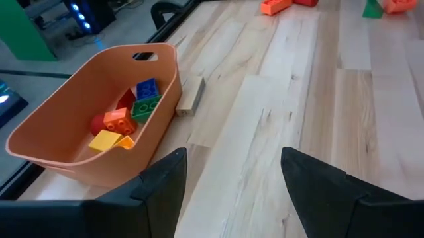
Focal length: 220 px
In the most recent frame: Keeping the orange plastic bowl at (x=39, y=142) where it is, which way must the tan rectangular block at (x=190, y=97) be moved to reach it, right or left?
left
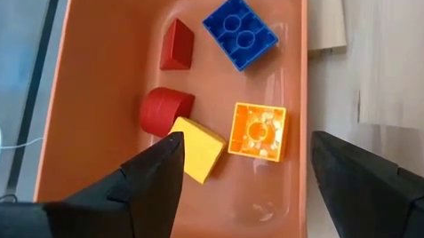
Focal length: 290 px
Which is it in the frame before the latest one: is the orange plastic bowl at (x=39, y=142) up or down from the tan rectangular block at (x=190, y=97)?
down
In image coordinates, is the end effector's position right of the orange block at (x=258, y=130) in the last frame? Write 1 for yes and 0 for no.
0
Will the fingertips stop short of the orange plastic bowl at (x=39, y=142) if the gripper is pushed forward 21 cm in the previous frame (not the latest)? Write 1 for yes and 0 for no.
0
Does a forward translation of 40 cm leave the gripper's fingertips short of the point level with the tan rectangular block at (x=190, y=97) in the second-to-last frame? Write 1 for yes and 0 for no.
0
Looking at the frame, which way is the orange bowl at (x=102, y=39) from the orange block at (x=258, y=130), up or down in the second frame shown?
up
